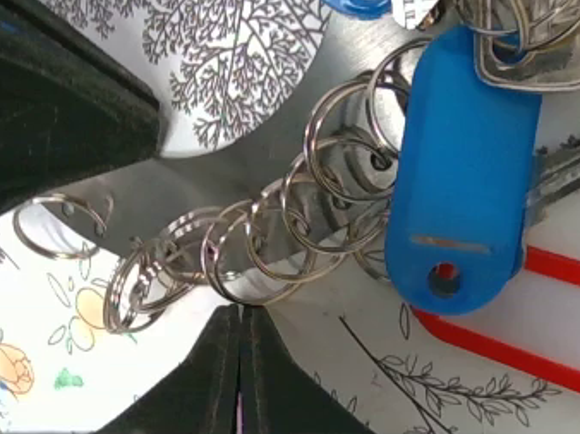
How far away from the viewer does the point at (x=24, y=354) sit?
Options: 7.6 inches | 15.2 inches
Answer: 7.6 inches
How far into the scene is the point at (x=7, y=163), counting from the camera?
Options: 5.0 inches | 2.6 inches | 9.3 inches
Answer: 5.0 inches
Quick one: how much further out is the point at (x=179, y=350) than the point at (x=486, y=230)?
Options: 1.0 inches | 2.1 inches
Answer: 2.1 inches
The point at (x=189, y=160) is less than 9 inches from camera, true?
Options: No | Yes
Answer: Yes
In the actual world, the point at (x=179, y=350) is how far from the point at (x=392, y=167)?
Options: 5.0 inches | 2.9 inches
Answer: 2.9 inches
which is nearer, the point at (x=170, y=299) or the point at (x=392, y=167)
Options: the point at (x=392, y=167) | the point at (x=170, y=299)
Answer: the point at (x=392, y=167)
